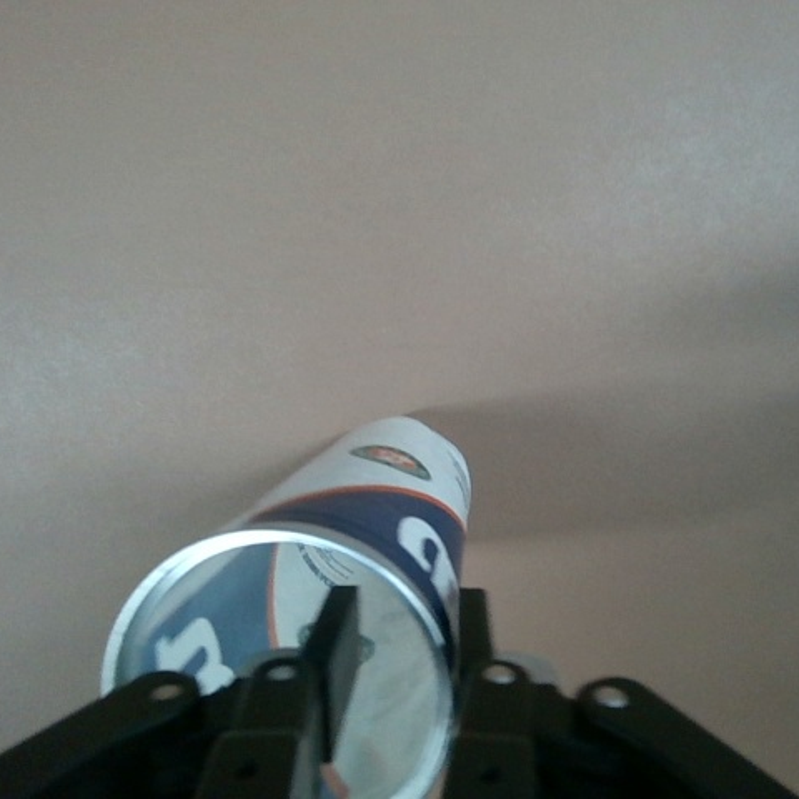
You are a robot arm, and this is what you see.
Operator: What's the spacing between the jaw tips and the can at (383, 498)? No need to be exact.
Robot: The straight-line distance between the gripper tips and the can at (383, 498) is 4 cm.
